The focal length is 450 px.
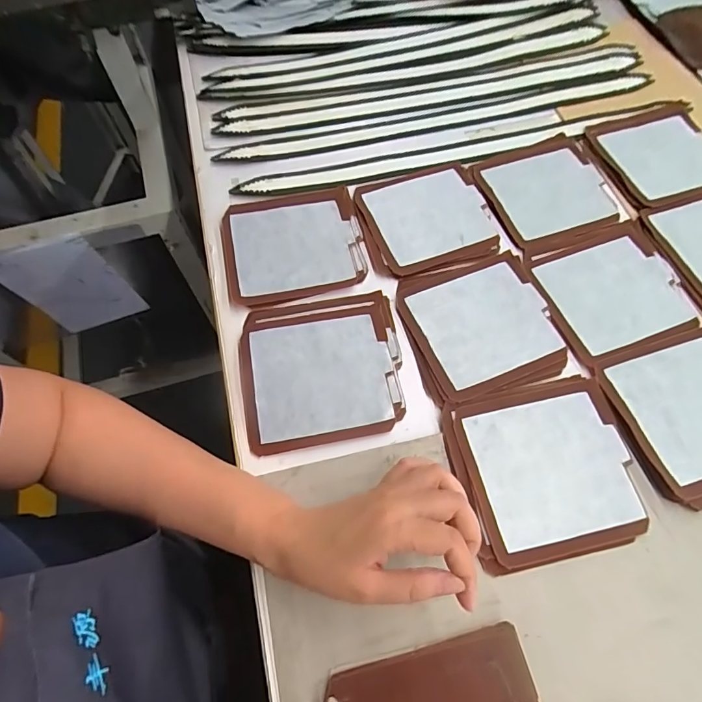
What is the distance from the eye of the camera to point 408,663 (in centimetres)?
30.8

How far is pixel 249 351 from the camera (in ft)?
1.377

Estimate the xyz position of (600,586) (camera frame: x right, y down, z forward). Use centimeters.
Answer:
(18.4, 17.3, 33.1)

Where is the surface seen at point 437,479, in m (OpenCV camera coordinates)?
(0.062, 0.091, 0.320)

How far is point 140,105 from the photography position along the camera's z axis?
680mm

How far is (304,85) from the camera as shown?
582 mm

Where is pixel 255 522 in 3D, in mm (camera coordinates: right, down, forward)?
(-65, 117, 308)

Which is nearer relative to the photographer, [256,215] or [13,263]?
[256,215]

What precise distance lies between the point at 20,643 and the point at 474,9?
78.7 centimetres

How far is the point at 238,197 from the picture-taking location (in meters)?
0.496

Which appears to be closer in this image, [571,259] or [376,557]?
[376,557]

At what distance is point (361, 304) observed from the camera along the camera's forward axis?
0.442 meters

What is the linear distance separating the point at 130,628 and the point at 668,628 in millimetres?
357

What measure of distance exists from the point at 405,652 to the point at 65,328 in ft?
2.393

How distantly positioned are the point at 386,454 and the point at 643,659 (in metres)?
0.223

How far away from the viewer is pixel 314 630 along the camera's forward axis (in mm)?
321

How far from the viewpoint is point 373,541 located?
0.925ft

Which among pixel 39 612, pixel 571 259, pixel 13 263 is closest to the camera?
pixel 39 612

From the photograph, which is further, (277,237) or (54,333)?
(54,333)

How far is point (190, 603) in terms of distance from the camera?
391 millimetres

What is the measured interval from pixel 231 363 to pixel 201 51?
0.469 meters

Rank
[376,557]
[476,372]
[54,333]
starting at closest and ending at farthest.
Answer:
[376,557] < [476,372] < [54,333]

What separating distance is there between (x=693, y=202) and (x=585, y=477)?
13.02 inches
